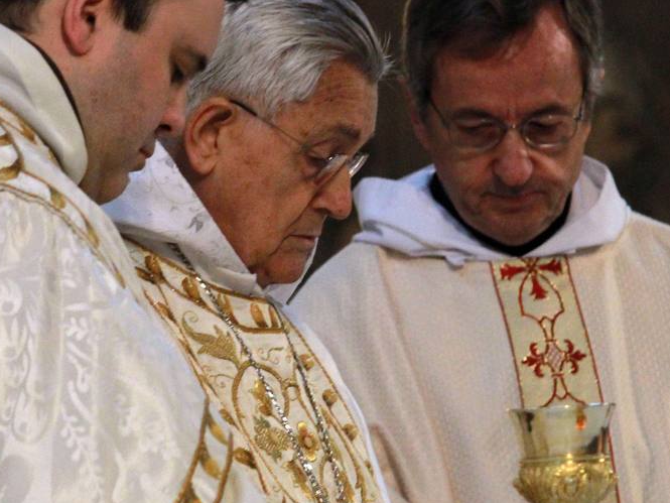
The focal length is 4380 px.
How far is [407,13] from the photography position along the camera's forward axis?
9.34 meters

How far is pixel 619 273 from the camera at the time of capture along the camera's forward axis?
9.57 meters

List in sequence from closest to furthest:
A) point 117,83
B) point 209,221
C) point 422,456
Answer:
point 117,83
point 209,221
point 422,456

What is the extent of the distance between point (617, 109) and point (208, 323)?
9344 mm

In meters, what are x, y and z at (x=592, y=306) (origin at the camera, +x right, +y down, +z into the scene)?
(0.56, 0.12, 9.46)

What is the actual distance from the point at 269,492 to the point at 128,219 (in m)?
0.58

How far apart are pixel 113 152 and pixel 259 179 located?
138 cm

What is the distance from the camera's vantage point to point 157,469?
4846 millimetres

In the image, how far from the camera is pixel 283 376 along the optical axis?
23.6 ft

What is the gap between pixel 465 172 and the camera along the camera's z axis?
30.0 feet

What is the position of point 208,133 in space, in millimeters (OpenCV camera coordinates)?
(-210, -195, 7236)

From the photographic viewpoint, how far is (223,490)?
4932 mm

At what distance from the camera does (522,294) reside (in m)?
9.44

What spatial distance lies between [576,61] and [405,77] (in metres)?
0.38

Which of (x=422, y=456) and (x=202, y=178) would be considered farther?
(x=422, y=456)

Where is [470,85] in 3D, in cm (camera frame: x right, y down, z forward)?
(28, -34, 900)

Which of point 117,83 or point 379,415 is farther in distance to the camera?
point 379,415

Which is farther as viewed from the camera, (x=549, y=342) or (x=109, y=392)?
(x=549, y=342)

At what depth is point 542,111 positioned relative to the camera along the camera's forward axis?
29.4 ft

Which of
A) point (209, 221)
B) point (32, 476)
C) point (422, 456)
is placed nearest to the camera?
point (32, 476)

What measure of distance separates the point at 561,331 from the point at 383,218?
0.49m

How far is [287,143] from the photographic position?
7.23 metres

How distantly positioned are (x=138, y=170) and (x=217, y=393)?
19.1 inches
